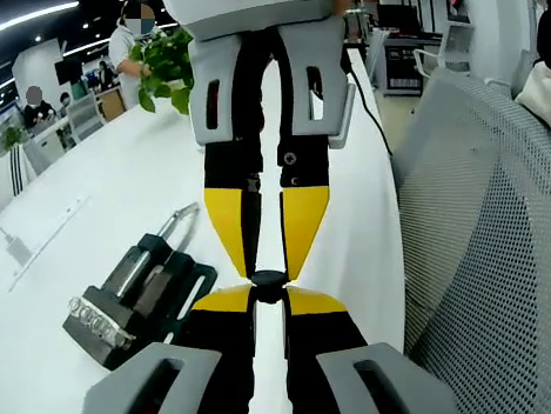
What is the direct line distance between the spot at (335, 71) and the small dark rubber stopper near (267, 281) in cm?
Somewhere around 10.4 cm.

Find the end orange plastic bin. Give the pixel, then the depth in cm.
I don't see the end orange plastic bin anywhere in the frame.

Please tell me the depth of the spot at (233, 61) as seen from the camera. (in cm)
Looks like 10.8 cm.

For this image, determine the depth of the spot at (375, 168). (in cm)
I'd say 34.2 cm.

